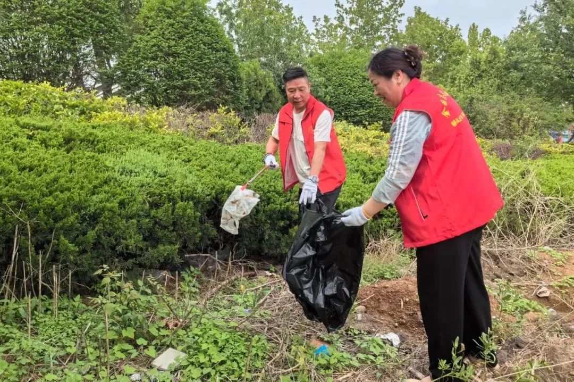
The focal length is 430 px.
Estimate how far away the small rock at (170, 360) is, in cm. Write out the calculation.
Edges: (157, 368), (180, 351)
True span ~ 16.0 cm
Span in pixels = sqrt((180 - 157)**2 + (368 - 351)**2) = 29 px
Depth = focal length * true span / span in pixels = 430 * 16.0 / 29 = 237.2 cm
